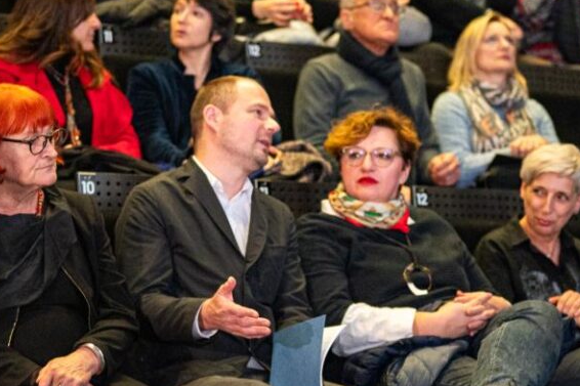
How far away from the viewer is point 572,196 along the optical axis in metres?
3.94

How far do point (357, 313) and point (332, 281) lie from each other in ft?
0.41

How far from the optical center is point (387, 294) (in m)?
3.64

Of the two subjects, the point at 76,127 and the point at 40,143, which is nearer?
the point at 40,143

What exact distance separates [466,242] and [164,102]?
1010 mm

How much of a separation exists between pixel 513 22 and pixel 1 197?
9.90 feet

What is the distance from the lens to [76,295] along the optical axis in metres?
3.18

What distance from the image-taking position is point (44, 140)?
123 inches

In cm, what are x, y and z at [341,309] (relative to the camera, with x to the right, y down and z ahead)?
(13, 29, 354)

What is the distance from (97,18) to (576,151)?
1.51m

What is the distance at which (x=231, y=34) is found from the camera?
440 centimetres

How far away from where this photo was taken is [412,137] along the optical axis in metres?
3.75

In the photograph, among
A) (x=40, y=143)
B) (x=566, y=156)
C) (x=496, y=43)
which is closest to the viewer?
(x=40, y=143)

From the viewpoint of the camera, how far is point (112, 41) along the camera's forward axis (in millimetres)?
4534

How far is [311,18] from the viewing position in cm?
527

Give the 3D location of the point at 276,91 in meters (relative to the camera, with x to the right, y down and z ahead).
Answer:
(-0.05, -0.34, 4.65)

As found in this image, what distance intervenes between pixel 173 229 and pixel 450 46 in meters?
2.44

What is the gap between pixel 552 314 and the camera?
3.49 m

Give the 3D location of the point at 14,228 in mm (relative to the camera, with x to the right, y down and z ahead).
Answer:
(-610, 80, 3090)

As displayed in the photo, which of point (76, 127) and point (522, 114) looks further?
point (522, 114)

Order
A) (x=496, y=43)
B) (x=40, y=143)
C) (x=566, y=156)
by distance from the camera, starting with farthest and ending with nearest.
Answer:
(x=496, y=43) > (x=566, y=156) > (x=40, y=143)

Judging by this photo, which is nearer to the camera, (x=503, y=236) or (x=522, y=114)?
(x=503, y=236)

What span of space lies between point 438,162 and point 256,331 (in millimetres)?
1446
